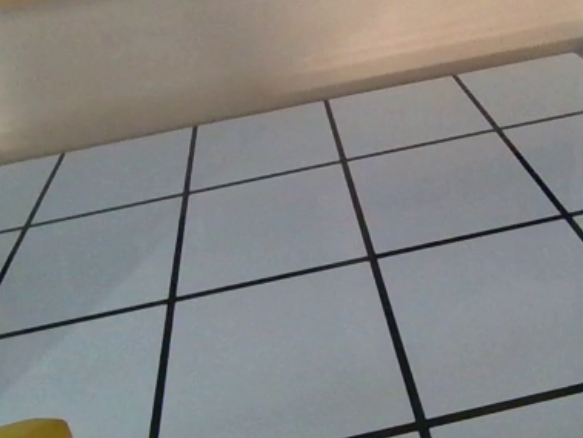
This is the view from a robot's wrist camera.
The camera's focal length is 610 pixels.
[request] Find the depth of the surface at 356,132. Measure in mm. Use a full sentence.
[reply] The camera is separated from the surface at 356,132 by 410 millimeters.
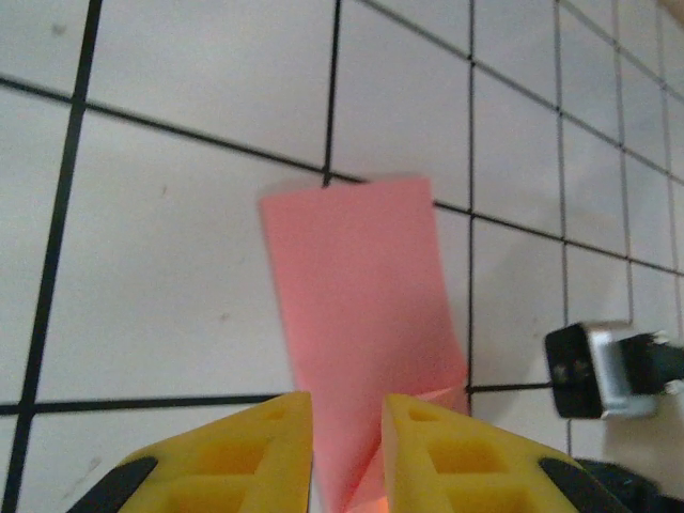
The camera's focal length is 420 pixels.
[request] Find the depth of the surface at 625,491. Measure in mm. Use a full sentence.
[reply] The camera is separated from the surface at 625,491 by 140 millimeters.
